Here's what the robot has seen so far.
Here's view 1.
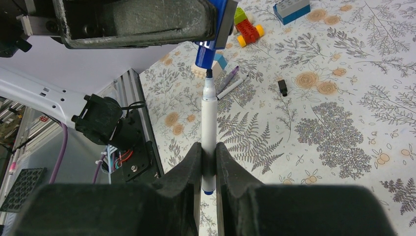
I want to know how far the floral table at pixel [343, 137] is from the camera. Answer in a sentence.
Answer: It's about 12.6 inches away.
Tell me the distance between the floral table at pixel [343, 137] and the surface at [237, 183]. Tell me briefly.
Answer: roughly 12.2 inches
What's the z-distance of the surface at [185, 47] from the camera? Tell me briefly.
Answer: 25.1 inches.
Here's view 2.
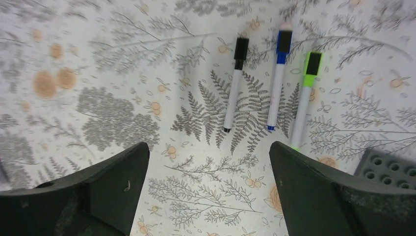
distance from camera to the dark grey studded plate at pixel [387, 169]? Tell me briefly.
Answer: 8.4 inches, roughly.
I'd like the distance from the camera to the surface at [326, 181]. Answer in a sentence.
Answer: It's 3.0 inches away.
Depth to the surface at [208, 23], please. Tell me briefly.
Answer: 9.3 inches or so.
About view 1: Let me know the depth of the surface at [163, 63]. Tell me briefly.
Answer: 25.5 inches or so.
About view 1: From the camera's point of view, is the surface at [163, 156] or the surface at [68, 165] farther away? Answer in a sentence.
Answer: My answer is the surface at [68, 165].
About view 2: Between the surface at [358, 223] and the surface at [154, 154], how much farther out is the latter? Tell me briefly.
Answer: Approximately 8.7 inches.
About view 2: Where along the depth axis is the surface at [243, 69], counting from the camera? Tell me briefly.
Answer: Maybe 9.3 inches.
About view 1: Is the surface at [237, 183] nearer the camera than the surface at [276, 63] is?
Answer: yes
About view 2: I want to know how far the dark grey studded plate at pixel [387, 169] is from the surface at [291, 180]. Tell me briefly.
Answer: Just about 6.8 inches.
